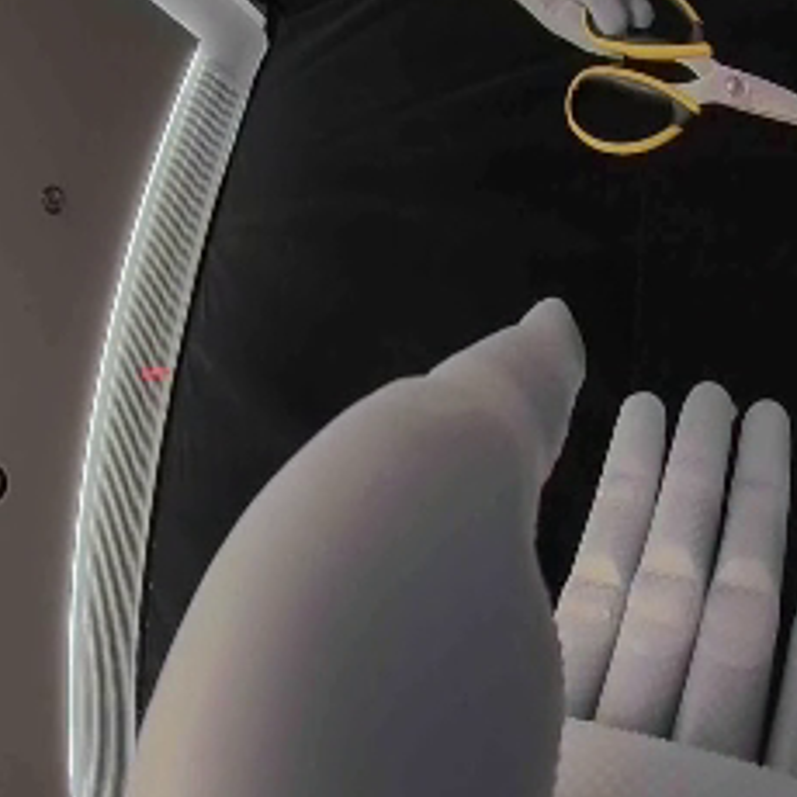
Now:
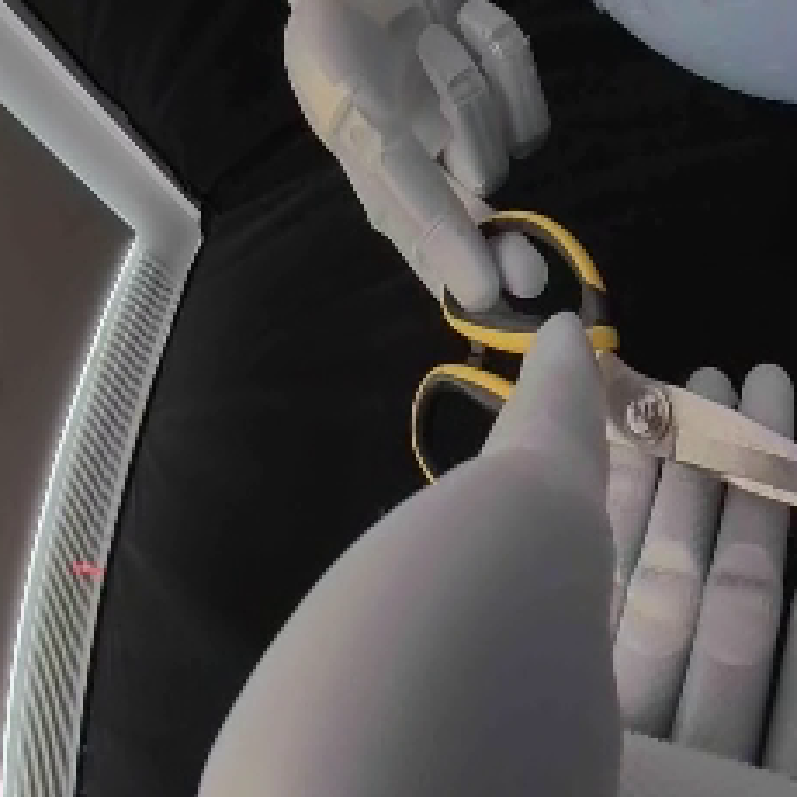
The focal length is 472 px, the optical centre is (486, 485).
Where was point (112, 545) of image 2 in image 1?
[181, 347]
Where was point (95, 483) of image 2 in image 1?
[163, 290]
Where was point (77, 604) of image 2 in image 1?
[147, 407]
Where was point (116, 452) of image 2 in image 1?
[181, 261]
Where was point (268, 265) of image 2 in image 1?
[341, 67]
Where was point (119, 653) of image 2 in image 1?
[187, 453]
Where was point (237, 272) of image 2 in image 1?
[307, 75]
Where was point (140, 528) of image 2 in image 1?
[208, 332]
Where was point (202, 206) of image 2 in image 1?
[268, 10]
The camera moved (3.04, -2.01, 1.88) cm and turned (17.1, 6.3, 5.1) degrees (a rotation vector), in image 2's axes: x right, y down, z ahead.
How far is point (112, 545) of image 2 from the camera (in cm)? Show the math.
In image 1: (181, 347)
Lens distortion: too large to triangulate
Depth ≈ 106.2 cm
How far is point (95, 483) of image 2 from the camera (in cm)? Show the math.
In image 1: (163, 290)
Lens distortion: too large to triangulate
Depth ≈ 103.3 cm
